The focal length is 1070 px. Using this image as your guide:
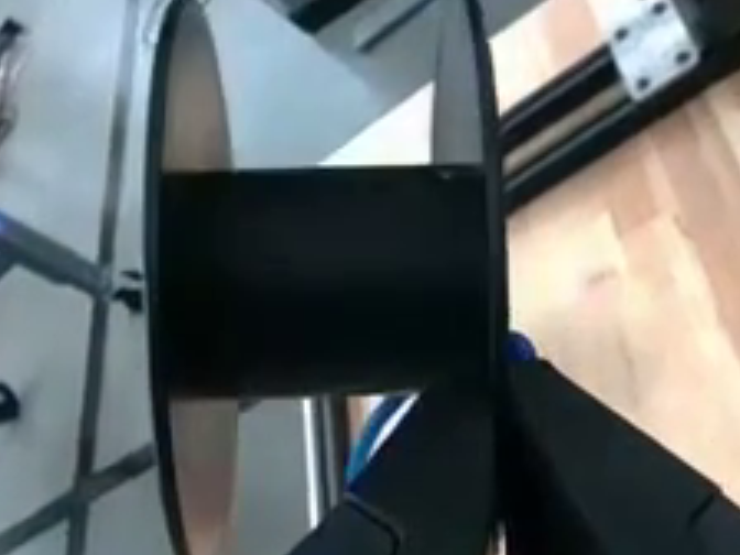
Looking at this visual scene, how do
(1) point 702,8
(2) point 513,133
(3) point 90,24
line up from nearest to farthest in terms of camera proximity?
(1) point 702,8, (2) point 513,133, (3) point 90,24

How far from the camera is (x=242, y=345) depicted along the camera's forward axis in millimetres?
122

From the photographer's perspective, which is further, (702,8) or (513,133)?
(513,133)

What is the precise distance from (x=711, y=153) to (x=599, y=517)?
61.5 centimetres

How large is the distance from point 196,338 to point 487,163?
3.8 centimetres

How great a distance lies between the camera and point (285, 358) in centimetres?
12.2

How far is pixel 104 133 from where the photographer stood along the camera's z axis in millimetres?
3309

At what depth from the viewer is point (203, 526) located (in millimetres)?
119

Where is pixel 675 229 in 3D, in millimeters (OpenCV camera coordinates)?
(186, -29, 644)

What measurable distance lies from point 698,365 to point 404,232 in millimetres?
508

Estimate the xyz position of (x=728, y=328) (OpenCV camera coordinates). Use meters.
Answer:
(0.198, 0.028, 0.587)

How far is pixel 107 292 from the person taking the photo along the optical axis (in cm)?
256.4

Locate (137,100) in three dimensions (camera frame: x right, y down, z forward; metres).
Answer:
(-0.708, -0.541, 3.262)

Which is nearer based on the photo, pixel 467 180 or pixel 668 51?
pixel 467 180

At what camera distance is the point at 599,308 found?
0.655m

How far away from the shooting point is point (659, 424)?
59.1 centimetres

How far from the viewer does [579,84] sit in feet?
2.399

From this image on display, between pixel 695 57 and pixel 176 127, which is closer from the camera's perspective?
pixel 176 127

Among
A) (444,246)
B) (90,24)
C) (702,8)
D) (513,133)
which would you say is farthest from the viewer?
(90,24)

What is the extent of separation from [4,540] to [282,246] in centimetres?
272.4

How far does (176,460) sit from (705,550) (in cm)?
6.5

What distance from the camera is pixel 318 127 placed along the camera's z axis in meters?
2.486

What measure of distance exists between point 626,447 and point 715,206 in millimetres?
581
